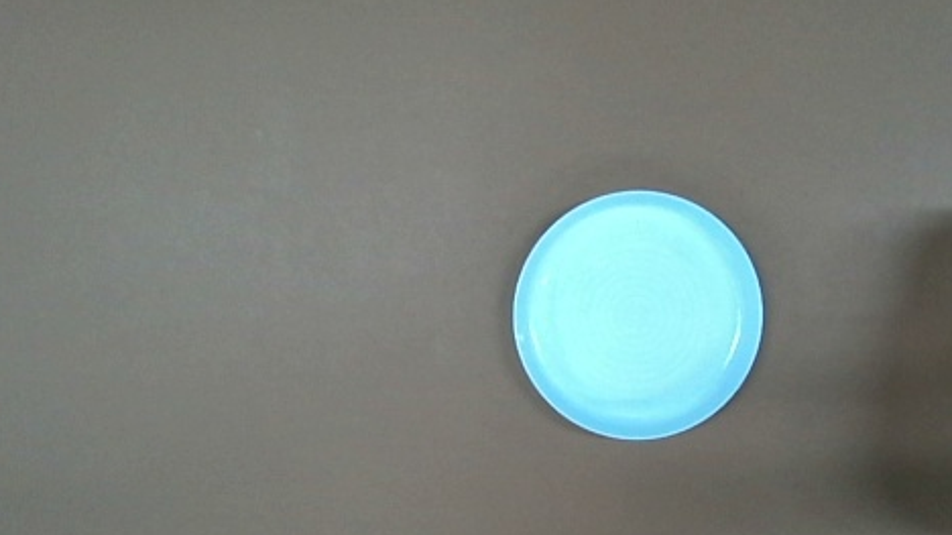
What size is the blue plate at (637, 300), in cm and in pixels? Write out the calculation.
Real size ≈ 18.6 cm
Edges: (550, 403), (725, 228)
Size in the image = √((725 − 550)² + (403 − 228)²) = 247 px
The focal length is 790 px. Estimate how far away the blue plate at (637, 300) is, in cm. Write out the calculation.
Distance = focal length × real size ÷ size in the image = 790 × 18.6 ÷ 247 = 59.5 cm
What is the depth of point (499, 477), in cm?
61.6
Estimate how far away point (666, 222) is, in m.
0.59
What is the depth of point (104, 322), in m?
0.61
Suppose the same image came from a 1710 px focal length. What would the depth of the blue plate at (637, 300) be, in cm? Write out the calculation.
Distance = focal length × real size ÷ size in the image = 1710 × 18.6 ÷ 247 = 128.8 cm
